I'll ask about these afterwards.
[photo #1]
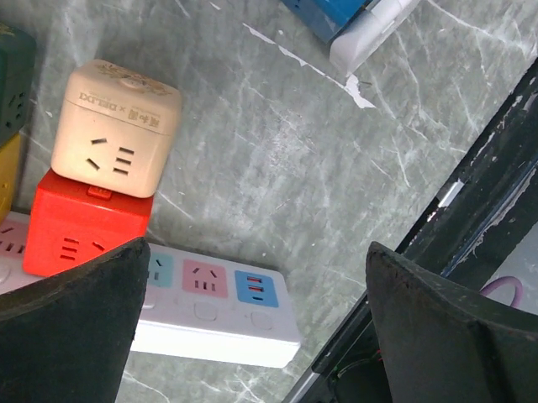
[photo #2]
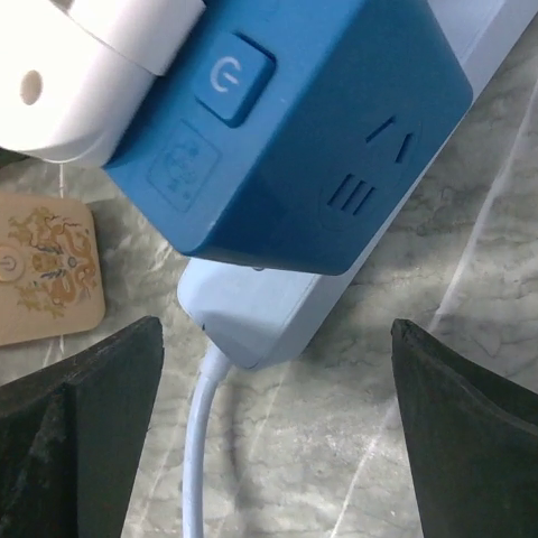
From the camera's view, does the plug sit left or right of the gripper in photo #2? left
